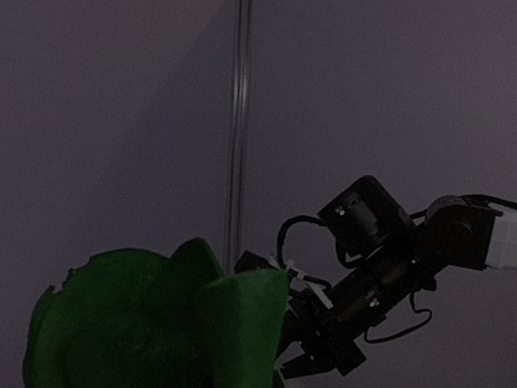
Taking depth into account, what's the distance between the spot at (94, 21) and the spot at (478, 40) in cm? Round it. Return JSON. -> {"answer_cm": 66}
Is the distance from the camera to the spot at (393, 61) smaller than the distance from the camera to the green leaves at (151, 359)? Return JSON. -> {"answer": false}
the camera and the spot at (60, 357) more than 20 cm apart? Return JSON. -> {"answer": false}
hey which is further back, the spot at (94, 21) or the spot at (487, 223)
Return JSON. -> {"answer": "spot at (94, 21)"}
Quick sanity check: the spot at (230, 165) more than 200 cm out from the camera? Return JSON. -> {"answer": false}
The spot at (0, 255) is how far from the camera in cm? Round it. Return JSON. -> {"answer_cm": 50}
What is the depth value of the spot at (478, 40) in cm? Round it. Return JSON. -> {"answer_cm": 54}
